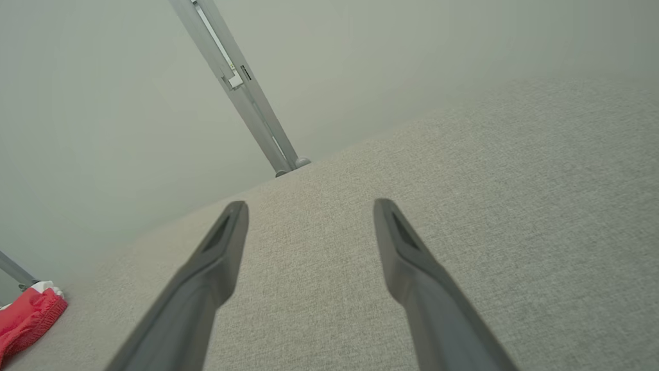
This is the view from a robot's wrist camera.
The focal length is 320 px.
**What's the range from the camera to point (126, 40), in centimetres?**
62.6 centimetres.

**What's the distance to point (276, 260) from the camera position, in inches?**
12.4 inches.

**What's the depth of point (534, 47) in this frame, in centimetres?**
70.9 centimetres.

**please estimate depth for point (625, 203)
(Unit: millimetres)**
230 millimetres.

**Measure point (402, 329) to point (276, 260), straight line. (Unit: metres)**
0.143 metres.

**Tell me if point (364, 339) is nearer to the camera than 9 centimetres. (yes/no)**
No.

